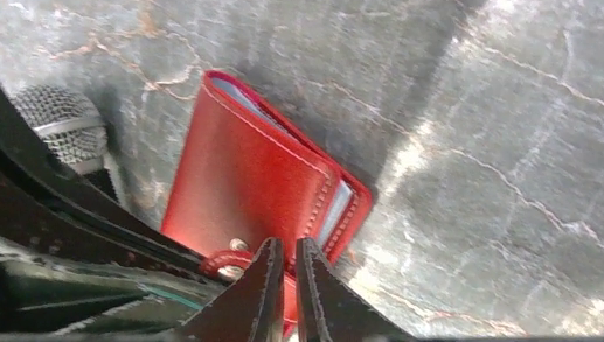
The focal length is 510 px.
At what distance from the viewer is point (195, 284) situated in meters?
0.166

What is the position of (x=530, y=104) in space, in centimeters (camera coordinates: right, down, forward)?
(6.1, -1.8, 13.5)

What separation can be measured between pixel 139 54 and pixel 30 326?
132 mm

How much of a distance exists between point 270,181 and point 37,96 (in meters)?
0.131

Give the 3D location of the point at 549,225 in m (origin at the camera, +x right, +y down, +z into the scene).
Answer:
(0.068, 0.015, 0.139)

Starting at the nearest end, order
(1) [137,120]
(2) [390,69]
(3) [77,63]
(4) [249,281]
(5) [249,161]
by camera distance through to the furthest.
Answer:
1. (4) [249,281]
2. (2) [390,69]
3. (5) [249,161]
4. (1) [137,120]
5. (3) [77,63]

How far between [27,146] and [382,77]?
0.106m

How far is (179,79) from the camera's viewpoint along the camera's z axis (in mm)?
221

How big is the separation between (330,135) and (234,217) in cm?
4.7

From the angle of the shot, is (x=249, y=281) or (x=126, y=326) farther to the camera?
(x=126, y=326)

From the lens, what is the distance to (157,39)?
0.734ft

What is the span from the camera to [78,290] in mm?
151

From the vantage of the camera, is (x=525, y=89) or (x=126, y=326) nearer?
(x=525, y=89)

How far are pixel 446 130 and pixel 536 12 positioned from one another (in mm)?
39

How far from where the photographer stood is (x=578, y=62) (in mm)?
126

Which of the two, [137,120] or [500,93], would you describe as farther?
[137,120]

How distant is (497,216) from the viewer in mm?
148

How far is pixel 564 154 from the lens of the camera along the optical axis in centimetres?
13.3

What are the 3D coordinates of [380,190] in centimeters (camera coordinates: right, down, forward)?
(2.6, 0.7, 17.1)

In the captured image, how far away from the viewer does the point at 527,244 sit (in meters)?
0.144

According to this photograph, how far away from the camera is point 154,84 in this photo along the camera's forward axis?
233 mm

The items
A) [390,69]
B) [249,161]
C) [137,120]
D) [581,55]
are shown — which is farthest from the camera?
[137,120]

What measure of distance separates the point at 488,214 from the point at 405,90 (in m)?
0.045
